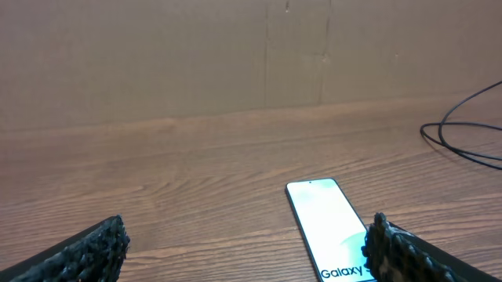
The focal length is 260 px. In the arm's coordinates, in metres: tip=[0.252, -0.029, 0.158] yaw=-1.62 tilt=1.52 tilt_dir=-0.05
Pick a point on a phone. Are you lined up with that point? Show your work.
Phone: pixel (332, 226)
Going straight down, the gripper lands: below the image
Gap right in the image ≈ 0.096 m
Gap up in the image ≈ 0.148 m
Image right, in the arm's axes = (cos(yaw), sin(yaw)) = (cos(-1.62), sin(-1.62)) = (-0.049, -0.999)
Image up, in the arm's axes = (-sin(yaw), cos(yaw)) = (0.999, -0.049)
Move = gap right × image right + gap up × image up = 0.096 × (-0.049, -0.999) + 0.148 × (0.999, -0.049) = (0.143, -0.103) m
New position = tip + move = (0.252, -0.029) + (0.143, -0.103) = (0.395, -0.132) m
Distance to move = √(0.143² + (-0.103)²) = 0.176 m
Lined up (within 0.02 m)? 0.176 ≥ 0.02, so no
